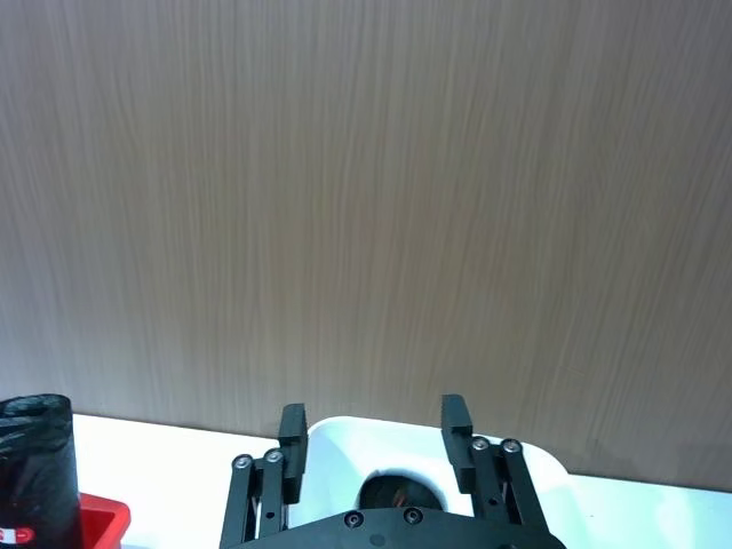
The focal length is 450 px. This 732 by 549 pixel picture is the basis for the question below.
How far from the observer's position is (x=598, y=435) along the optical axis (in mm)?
447

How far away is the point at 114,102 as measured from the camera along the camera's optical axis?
0.369m

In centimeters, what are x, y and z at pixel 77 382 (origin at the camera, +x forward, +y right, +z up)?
(49.0, -31.4, -11.8)

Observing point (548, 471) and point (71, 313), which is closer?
point (548, 471)

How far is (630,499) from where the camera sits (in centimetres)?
44.6

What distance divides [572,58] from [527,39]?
0.115 ft

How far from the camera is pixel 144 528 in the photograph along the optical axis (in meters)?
0.383

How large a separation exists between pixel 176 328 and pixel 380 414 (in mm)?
225

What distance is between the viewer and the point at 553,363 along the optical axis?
420 millimetres

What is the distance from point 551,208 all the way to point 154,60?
0.338m

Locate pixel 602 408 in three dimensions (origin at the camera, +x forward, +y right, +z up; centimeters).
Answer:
(43.4, 23.1, -13.0)

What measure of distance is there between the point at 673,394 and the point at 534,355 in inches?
5.34

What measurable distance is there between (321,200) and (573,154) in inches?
7.98

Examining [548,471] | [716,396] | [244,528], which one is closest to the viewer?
[244,528]

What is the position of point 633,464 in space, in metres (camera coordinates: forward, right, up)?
(0.457, 0.276, -0.195)

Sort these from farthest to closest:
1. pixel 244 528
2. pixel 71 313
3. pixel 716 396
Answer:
pixel 71 313
pixel 716 396
pixel 244 528

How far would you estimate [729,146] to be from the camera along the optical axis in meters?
0.330

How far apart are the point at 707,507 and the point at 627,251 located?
0.285 meters

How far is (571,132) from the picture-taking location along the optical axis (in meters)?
0.338

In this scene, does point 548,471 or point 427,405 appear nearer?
point 548,471

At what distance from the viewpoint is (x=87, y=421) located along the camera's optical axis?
1.616 feet

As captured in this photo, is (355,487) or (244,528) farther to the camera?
(355,487)

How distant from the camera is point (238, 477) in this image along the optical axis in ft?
0.430
